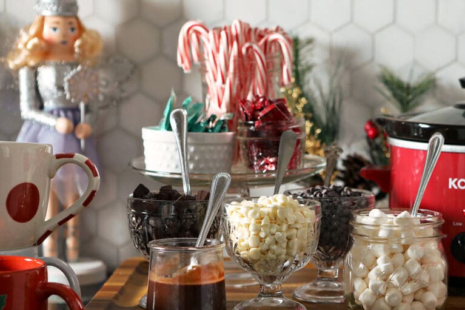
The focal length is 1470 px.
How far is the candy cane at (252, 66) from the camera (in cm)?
156.7
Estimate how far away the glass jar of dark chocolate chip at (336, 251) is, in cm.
140.5
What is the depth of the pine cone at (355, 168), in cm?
179.3
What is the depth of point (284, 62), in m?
1.599
